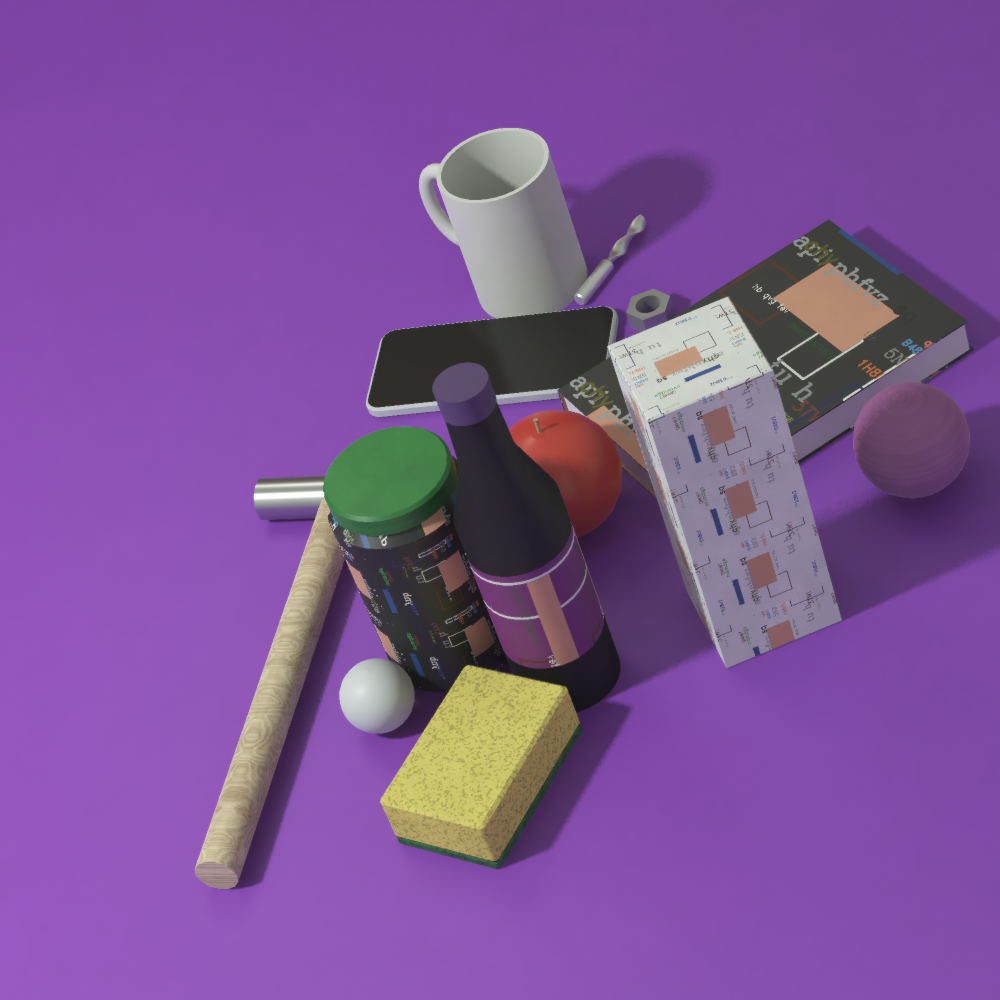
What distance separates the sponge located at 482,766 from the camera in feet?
Around 5.2 ft.

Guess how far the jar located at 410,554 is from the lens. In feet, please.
Around 5.3 ft.

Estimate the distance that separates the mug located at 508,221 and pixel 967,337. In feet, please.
Around 1.0 ft.

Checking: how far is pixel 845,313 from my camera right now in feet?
Around 5.9 ft.

